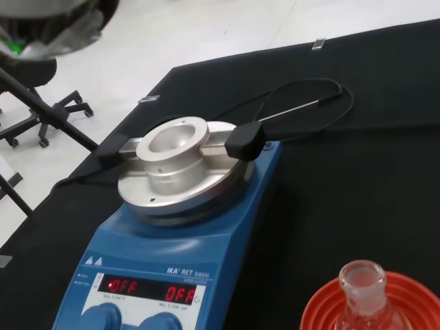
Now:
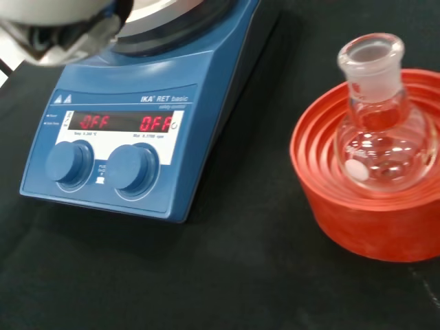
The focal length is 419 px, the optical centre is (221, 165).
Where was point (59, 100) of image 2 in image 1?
[90, 261]
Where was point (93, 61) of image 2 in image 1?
[123, 227]
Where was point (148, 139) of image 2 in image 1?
[173, 309]
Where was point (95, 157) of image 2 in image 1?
[123, 321]
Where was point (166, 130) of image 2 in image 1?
[189, 303]
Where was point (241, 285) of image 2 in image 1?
out of view
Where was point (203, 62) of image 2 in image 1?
[222, 244]
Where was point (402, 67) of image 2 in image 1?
[381, 254]
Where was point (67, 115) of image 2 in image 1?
[97, 277]
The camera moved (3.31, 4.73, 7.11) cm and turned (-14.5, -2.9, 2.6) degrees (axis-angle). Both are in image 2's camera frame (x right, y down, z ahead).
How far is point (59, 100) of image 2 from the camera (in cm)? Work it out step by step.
Same point in image 1: (90, 261)
Lens distortion: small
Without the rotation = (90, 261) rotated by (14.5, 2.9, -2.6) degrees = (118, 158)
Shift in x = 118 - 59 = 59 px
Pixels from centre = 118 - 221 = -103 px
Depth = (focal length × move right - pixels from centre × move ahead) / shift = (419 × 3.31 - (-103) × 7.11) / 59 = (1386.89 - (-732.33)) / 59 = 2119.22 / 59 = 35.9 cm
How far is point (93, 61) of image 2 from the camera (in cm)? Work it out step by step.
Same point in image 1: (123, 227)
Lens distortion: small
Without the rotation = (123, 227) rotated by (14.5, 2.9, -2.6) degrees = (146, 124)
Shift in y = 124 - 61 = 63 px
Pixels from centre = 124 - 165 = -41 px
Depth = (focal length × move down - pixels from centre × move ahead) / shift = (419 × 4.73 - (-41) × 7.11) / 63 = (1981.87 - (-291.51)) / 63 = 2273.38 / 63 = 36.1 cm
